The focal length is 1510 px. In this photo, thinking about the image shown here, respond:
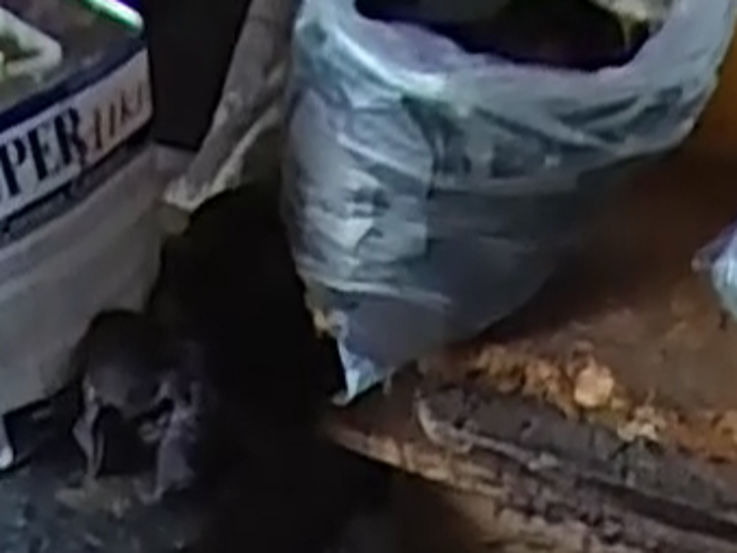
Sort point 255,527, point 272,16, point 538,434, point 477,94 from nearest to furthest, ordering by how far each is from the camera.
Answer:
point 477,94 → point 538,434 → point 255,527 → point 272,16

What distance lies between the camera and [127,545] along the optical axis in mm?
825

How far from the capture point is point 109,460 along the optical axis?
0.830 meters

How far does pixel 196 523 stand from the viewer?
842 mm

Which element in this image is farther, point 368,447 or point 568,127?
point 368,447

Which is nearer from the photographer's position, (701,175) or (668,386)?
(668,386)

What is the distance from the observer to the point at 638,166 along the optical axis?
0.778 metres

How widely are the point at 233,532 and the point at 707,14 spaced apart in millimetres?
391

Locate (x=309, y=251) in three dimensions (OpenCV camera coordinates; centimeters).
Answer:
(-3.1, -1.3, 82.3)

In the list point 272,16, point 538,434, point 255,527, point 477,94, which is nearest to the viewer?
point 477,94

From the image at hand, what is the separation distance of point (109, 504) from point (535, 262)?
273 mm

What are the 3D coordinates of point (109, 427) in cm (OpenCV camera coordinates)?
(-13.8, 8.1, 81.5)

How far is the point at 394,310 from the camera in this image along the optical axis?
31.35 inches

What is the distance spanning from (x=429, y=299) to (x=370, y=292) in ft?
0.105

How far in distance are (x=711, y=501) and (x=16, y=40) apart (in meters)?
0.426

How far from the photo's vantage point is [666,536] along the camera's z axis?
0.770m

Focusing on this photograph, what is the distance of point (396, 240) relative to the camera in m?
0.795

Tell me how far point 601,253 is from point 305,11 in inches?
8.31

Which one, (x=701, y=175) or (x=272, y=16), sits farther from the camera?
(x=272, y=16)

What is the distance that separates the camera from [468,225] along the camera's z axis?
2.561ft

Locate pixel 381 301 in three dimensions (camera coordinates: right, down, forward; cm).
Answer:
(0.7, 1.3, 79.8)

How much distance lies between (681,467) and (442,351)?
0.141 m

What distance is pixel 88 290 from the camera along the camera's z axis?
84.1 cm
